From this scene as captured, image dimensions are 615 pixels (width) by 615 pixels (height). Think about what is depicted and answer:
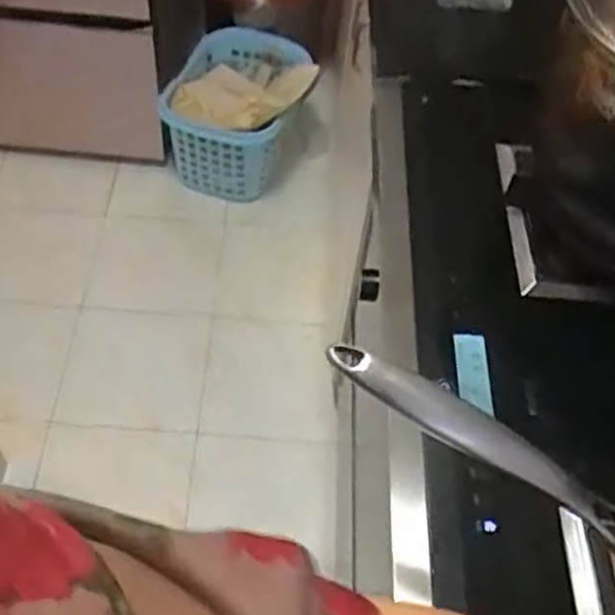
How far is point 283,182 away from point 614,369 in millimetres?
1178

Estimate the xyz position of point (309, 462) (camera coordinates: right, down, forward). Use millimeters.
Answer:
(5, 312, 1499)

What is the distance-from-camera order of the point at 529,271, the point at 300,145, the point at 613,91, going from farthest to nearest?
the point at 300,145 → the point at 529,271 → the point at 613,91

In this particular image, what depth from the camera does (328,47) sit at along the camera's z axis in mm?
2447

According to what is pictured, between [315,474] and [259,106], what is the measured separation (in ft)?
2.617

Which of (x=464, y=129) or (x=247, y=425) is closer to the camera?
(x=464, y=129)

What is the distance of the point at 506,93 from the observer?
49.81 inches

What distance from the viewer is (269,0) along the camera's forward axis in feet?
6.279

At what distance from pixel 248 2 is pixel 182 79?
0.259 m

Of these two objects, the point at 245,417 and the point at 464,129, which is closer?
the point at 464,129

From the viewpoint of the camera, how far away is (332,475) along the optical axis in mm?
1450

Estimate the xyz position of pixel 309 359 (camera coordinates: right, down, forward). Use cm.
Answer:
(0.4, 10.6, 152.9)

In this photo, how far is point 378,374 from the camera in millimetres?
469

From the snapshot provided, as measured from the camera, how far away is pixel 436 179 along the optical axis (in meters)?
1.394

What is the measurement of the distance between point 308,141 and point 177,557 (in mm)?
1597

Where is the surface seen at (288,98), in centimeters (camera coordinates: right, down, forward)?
(-4.4, -46.5, 170.5)

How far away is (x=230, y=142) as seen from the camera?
66.71 inches

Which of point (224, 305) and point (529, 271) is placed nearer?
point (529, 271)

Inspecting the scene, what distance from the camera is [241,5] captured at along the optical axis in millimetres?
1859

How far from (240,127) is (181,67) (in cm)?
23.8

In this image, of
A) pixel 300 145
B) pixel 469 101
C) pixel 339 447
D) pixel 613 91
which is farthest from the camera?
pixel 300 145

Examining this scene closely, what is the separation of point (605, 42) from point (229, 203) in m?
1.306

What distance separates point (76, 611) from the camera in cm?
20.5
